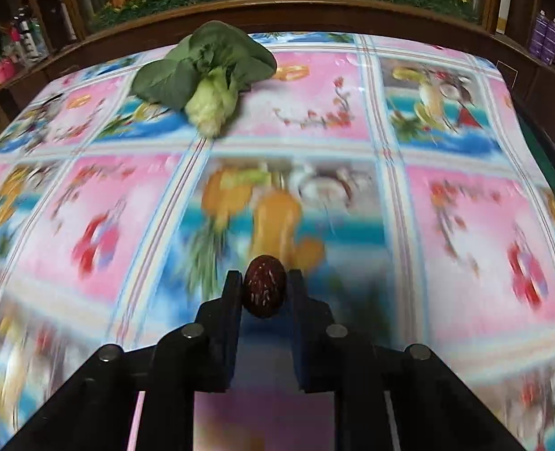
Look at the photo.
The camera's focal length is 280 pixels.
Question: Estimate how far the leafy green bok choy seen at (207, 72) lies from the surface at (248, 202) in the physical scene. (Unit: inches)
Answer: 4.4 inches

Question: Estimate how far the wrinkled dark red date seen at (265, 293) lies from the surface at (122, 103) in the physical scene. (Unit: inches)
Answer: 11.0 inches

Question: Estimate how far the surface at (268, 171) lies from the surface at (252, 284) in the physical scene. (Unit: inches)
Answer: 3.6 inches

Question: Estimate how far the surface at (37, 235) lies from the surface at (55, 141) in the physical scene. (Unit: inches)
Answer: 6.0 inches

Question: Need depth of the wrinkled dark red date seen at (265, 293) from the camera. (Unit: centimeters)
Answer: 10.9 centimeters

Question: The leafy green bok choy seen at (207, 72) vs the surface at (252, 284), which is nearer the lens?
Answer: The surface at (252, 284)

